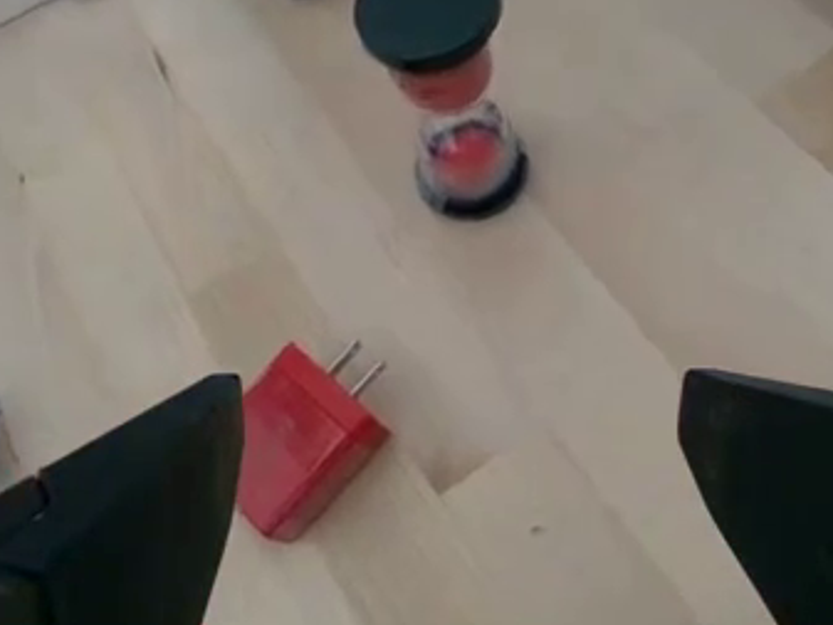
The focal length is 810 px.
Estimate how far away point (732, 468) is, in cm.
9.4
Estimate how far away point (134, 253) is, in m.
0.362
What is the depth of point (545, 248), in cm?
31.5
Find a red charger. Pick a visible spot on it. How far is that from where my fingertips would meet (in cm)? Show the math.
Where the fingertips would meet: at (475, 411), depth ≈ 10.9 cm
Red charger: at (315, 436), depth ≈ 27.8 cm
Forward = object depth - fingertip depth = 27.8 - 10.9 = 16.9 cm
Right of the fingertips ≈ -3.9 cm
Down from the fingertips ≈ 3.7 cm
Straight-line distance = √(forward² + right² + down²) = √(16.9² + (-3.9)² + 3.7²) = 17.7 cm
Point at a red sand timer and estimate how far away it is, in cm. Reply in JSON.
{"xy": [431, 3], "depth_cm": 24.7}
